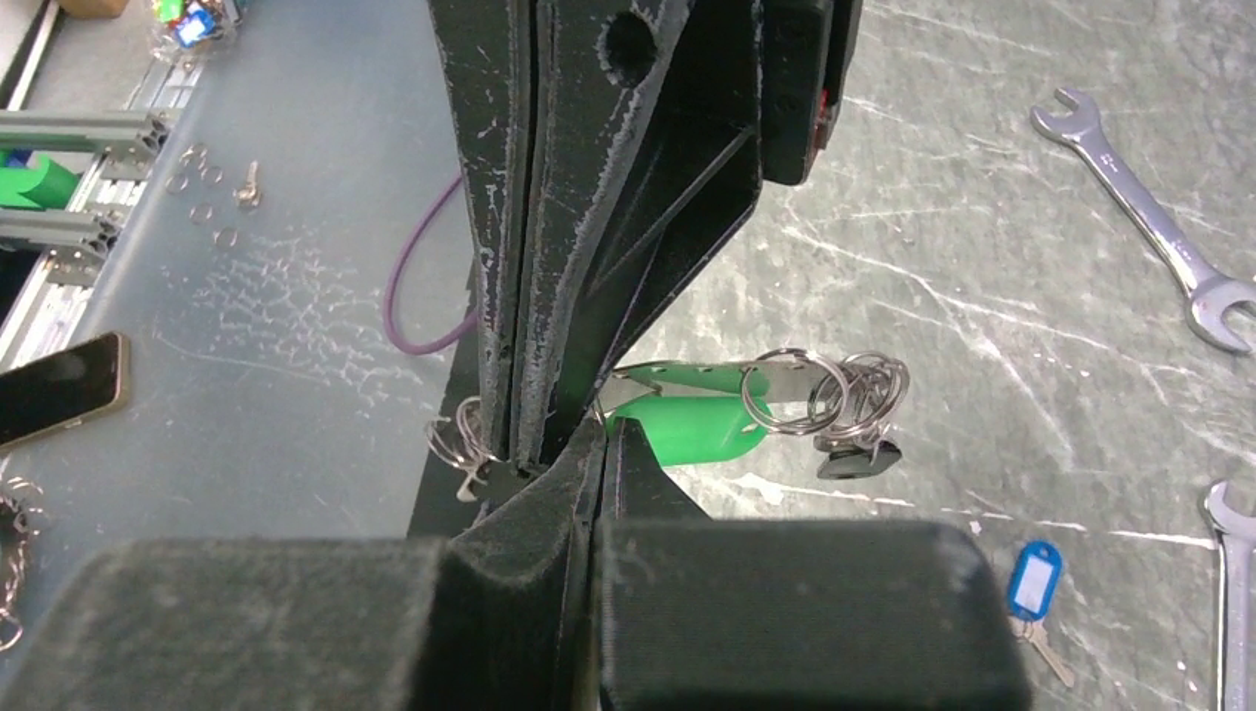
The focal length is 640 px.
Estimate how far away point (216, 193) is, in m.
0.612
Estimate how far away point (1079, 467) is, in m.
0.400
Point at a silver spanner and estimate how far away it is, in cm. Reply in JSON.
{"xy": [1215, 289], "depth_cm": 41.7}
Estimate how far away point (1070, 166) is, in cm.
47.4
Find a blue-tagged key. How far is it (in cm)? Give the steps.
Position in the image: (1040, 563)
Opposite edges: (1021, 618), (1047, 543)
Size in pixels = √((1047 - 1021)² + (618 - 543)²) = 79 px
Actual size ≈ 4.9 cm
Distance = focal length · actual size / size in pixels = 640 · 4.9 / 79 = 39.7 cm
